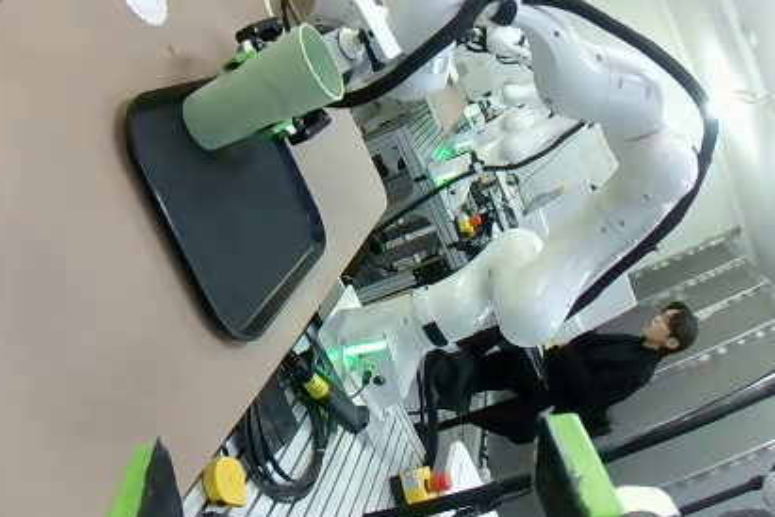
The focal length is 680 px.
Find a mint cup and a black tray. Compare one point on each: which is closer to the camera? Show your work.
Mint cup: at (289, 80), depth ≈ 64.7 cm
Black tray: at (234, 206), depth ≈ 74.0 cm
Depths: 64.7 < 74.0
Closer to the camera: mint cup
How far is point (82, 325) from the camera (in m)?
0.465
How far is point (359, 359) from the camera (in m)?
1.136
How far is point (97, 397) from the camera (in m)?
0.448
